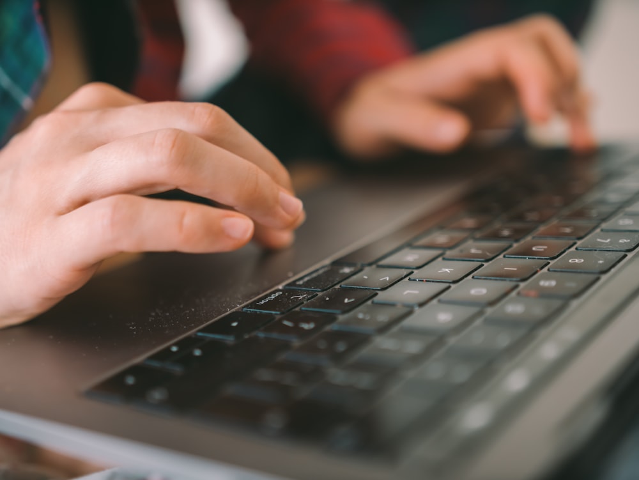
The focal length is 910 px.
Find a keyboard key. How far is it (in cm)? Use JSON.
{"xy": [327, 348], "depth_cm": 16.8}
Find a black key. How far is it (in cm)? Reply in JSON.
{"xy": [213, 372], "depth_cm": 16.7}
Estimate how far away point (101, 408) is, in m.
0.16
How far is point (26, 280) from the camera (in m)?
0.21
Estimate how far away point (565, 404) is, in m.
0.14
